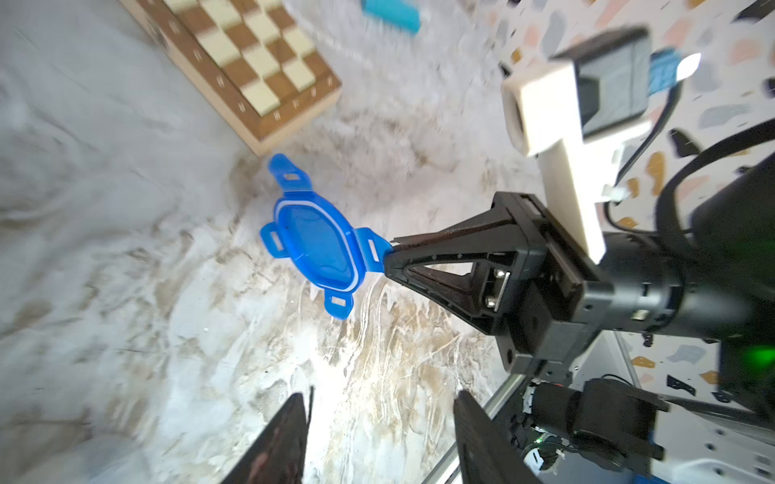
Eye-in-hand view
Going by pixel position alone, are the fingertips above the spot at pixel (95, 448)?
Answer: Yes.
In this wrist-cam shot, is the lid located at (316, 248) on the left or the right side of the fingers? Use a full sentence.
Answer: Relative to the gripper, the lid located at (316, 248) is on the left.
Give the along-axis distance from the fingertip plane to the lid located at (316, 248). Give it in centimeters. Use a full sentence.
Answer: Depth-wise, along the approach, the lid located at (316, 248) lies in front of the fingers by 11.4cm.
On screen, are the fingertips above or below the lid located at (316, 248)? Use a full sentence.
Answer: In the photo, the fingertips are below the lid located at (316, 248).
